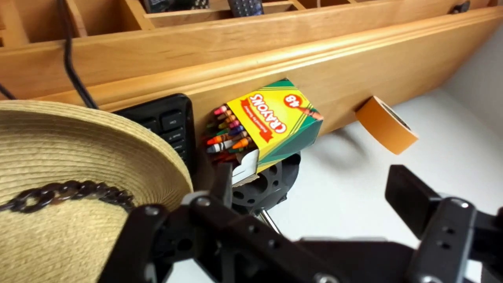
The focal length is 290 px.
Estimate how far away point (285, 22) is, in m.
0.35
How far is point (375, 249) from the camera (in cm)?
9.2
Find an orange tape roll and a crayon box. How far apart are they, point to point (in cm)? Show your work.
Orange tape roll: at (387, 125), depth ≈ 54.4 cm
Crayon box: at (271, 122), depth ≈ 32.0 cm
Offset across the image ≈ 23.3 cm
Depth offset = 54.4 - 32.0 = 22.4 cm
Straight-line distance = sqrt(offset across the image^2 + depth offset^2) = sqrt(23.3^2 + 22.4^2) = 32.3 cm
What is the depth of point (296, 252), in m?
0.08
